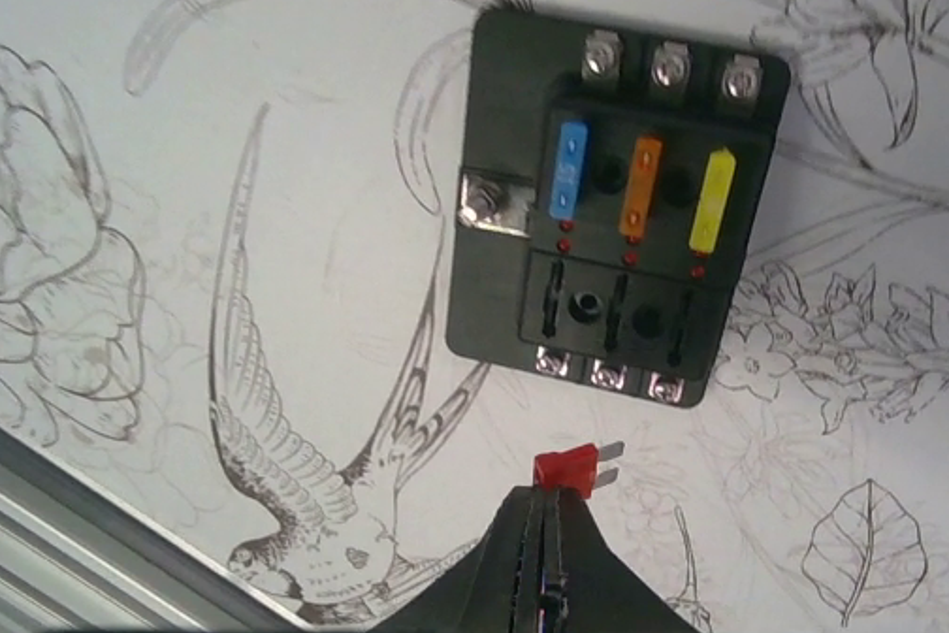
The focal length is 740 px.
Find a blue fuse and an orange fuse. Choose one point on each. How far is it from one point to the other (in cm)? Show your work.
Blue fuse: at (573, 134), depth ~ 14.7 cm
Orange fuse: at (644, 168), depth ~ 14.7 cm
Gap across the image ~ 1.6 cm
Depth gap = 14.7 - 14.7 = 0.0 cm
Distance = sqrt(gap across the image**2 + depth gap**2) = sqrt(1.6**2 + 0.0**2) = 1.6 cm
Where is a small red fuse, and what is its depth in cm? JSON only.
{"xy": [556, 470], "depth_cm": 14.4}
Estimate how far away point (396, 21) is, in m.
0.172
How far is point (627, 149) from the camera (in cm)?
15.3
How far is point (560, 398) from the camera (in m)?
0.208
